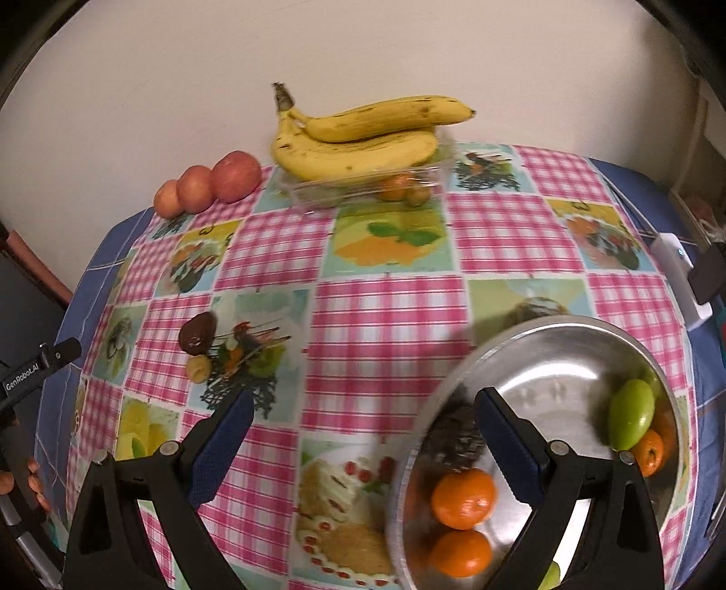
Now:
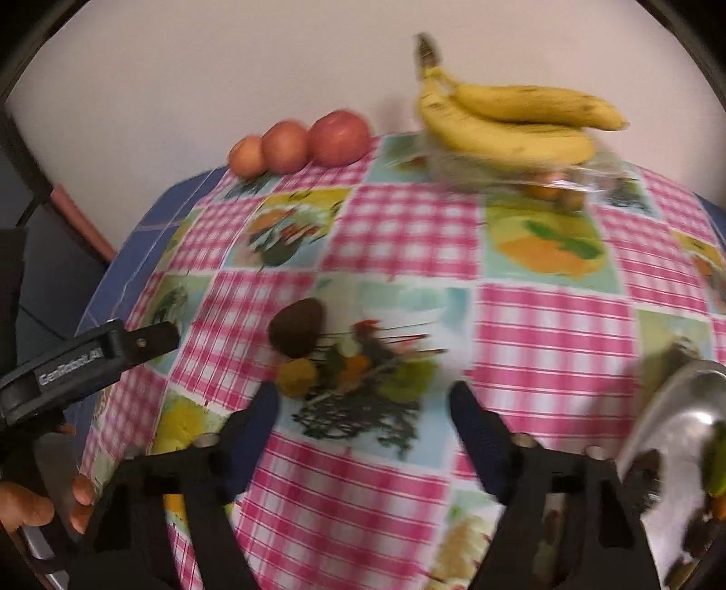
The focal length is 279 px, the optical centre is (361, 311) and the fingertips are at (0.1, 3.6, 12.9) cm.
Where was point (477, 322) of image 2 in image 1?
[314, 313]
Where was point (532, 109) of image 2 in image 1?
[372, 125]
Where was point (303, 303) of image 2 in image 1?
[200, 316]
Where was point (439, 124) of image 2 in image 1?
[286, 161]
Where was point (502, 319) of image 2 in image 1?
[334, 308]
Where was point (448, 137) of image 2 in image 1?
[295, 171]
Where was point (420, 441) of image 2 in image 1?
[276, 404]
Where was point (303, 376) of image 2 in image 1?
[200, 367]
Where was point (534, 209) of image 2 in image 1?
[380, 212]
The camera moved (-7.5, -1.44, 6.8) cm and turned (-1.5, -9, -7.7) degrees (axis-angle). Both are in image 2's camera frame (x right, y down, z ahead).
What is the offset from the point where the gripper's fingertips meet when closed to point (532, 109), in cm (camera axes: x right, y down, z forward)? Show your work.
In image 1: (372, 125)
Lens distortion: too large to triangulate
Depth by eye ~ 15.8 cm
Right of the camera ~ 14.8 cm
Down from the camera ~ -17.5 cm
Offset = (right, down, depth) - fingertips = (14.8, -17.5, 15.8) - (0.1, 3.6, 12.9) = (14.7, -21.1, 2.9) cm
Would the fingertips close on that exact spot? no
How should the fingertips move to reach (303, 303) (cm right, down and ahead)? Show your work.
In image 1: (200, 316)
Lens distortion: too large to triangulate
Depth by eye ~ 18.5 cm
Right of the camera = (x - centre x) * depth / focal length = (303 - 361) * 18.5 / 279 = -3.8 cm
Down from the camera = (y - centre y) * depth / focal length = (303 - 311) * 18.5 / 279 = -0.5 cm
Offset = (right, down, depth) - fingertips = (-3.8, -0.5, 18.5) - (0.1, 3.6, 12.9) = (-3.9, -4.1, 5.6) cm
Would the fingertips close on that exact spot? no
